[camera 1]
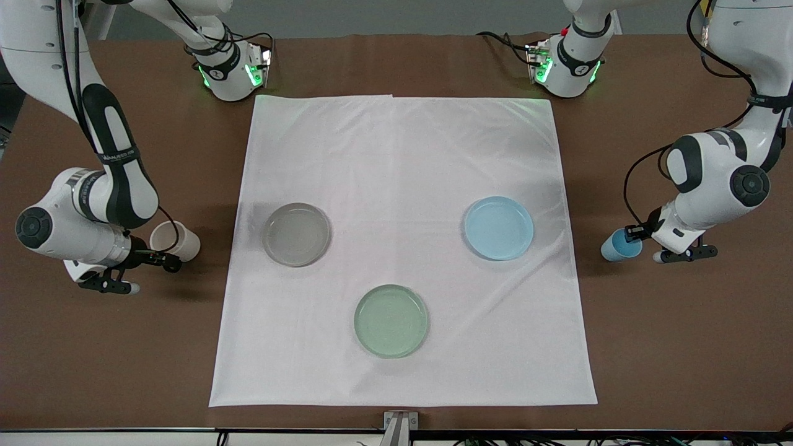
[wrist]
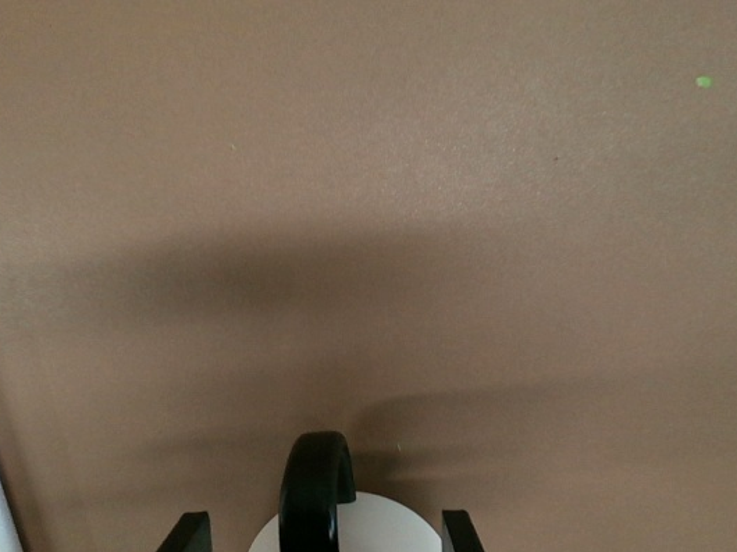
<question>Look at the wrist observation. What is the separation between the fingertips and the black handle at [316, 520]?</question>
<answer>approx. 1.9 centimetres</answer>
